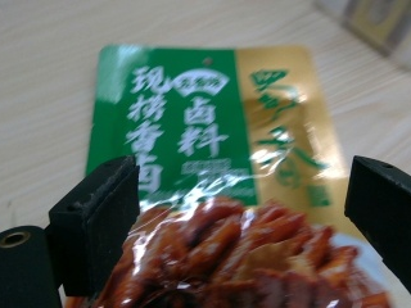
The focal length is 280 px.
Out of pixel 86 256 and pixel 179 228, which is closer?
pixel 86 256

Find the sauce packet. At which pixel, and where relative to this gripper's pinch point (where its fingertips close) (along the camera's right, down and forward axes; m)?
(203, 128), offset (-0.016, -0.024, 0.071)

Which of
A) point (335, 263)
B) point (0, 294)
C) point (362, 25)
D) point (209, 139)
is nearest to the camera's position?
point (0, 294)

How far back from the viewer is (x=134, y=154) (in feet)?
0.573

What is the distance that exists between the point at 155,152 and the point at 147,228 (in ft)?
0.155

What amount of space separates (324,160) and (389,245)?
104mm

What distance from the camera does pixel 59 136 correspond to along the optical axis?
0.661 feet

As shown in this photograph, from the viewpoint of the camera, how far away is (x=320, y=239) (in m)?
0.148

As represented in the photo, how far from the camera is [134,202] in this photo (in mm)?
88

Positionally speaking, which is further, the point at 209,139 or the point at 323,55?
the point at 323,55

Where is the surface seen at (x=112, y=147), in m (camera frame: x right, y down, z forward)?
(-0.059, -0.004, 0.180)

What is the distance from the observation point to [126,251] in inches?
5.80

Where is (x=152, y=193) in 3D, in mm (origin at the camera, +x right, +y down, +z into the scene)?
(-30, 22, 161)

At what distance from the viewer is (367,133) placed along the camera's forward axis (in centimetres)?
19.0

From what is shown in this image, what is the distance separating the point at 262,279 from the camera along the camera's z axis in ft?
0.450

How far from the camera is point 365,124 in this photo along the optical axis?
0.194 m

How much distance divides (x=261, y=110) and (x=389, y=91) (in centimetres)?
10.6

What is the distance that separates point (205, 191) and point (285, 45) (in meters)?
0.144
